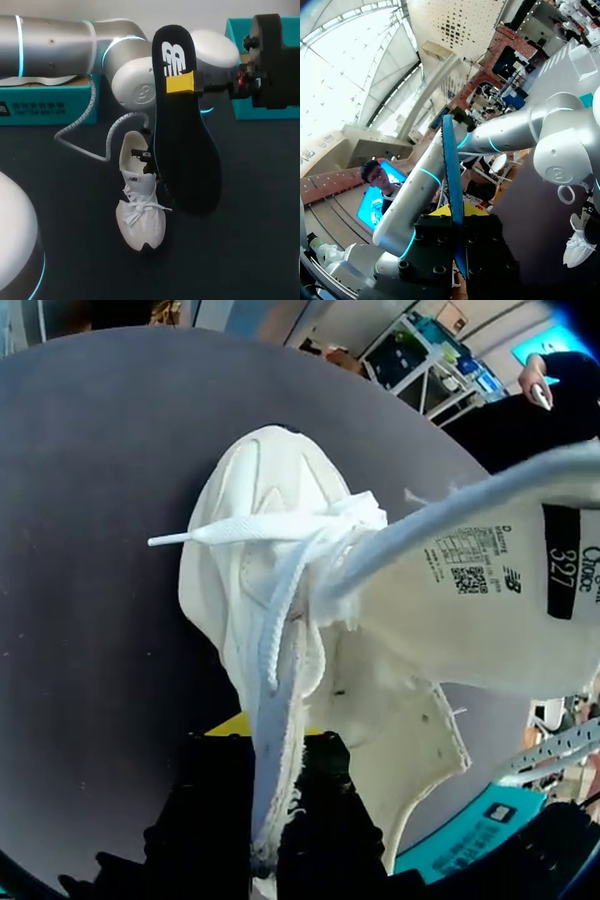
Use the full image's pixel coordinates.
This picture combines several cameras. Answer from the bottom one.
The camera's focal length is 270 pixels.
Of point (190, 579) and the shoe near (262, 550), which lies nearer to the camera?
The closer one is the shoe near (262, 550).
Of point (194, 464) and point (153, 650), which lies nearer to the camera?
The closer one is point (153, 650).
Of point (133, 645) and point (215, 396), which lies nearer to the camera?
The closer one is point (133, 645).
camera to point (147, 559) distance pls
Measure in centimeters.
Around 13.7 cm.
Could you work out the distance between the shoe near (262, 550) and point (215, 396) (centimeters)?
Around 18.5 cm, point to point.
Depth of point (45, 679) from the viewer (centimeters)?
Its depth is about 9.7 cm.
